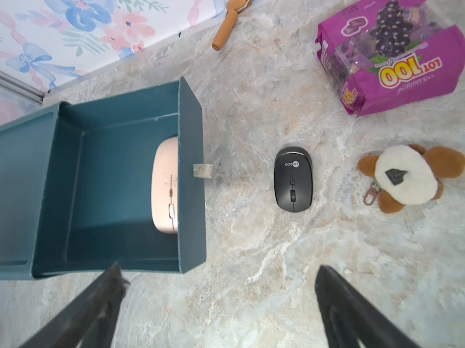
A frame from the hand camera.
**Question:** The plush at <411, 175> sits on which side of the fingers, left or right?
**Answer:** Right

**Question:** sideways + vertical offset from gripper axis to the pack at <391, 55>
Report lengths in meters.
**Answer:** 0.235 m to the right and 0.068 m up

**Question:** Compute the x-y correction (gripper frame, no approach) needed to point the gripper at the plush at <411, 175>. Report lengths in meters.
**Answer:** 0.242 m to the right and 0.061 m down

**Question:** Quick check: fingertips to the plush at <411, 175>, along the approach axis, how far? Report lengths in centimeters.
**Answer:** 18.0 cm

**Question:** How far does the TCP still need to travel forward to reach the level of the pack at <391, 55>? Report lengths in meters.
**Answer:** 0.273 m

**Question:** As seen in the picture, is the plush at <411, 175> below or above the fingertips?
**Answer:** Above

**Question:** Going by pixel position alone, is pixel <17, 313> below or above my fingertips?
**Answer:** Below

